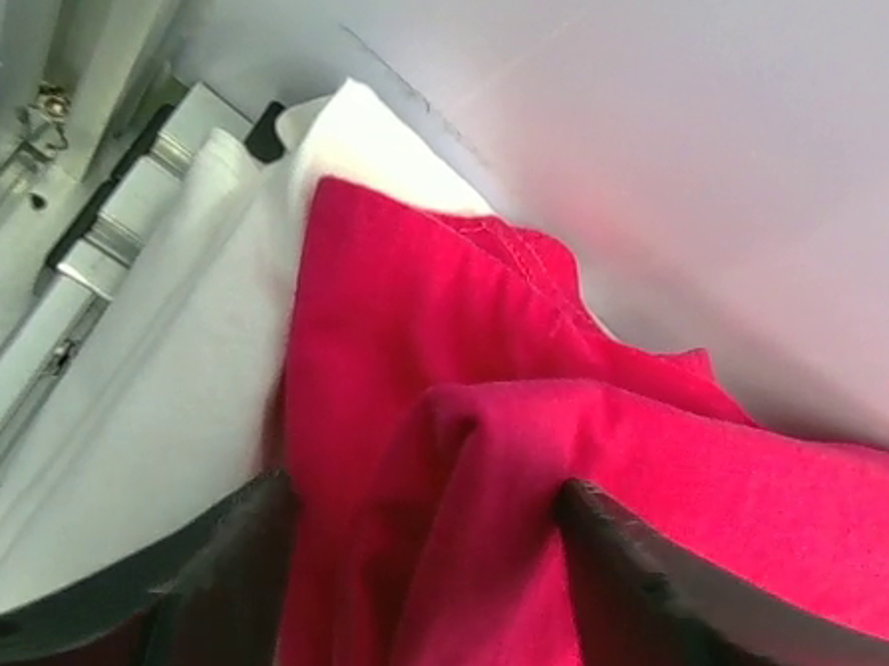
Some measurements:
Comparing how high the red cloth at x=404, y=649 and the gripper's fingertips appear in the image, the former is lower.
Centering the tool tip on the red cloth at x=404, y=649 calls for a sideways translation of 3 mm left.
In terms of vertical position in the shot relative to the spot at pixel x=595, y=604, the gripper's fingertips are further up.
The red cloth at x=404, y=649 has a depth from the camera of 123 mm.
